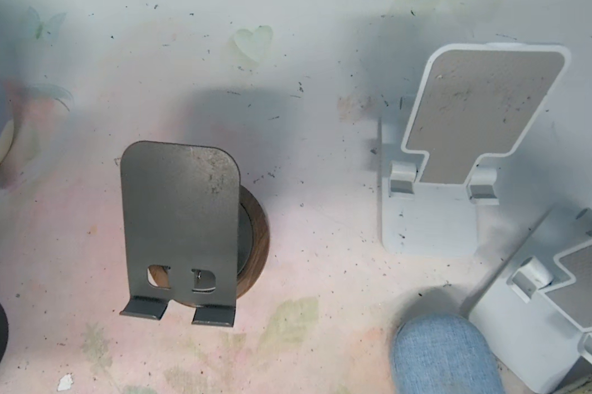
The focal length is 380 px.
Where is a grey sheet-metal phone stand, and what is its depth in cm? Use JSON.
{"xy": [180, 181], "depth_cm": 20.8}
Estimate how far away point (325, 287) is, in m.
0.275
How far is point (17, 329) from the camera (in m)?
0.284
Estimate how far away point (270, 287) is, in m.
0.278
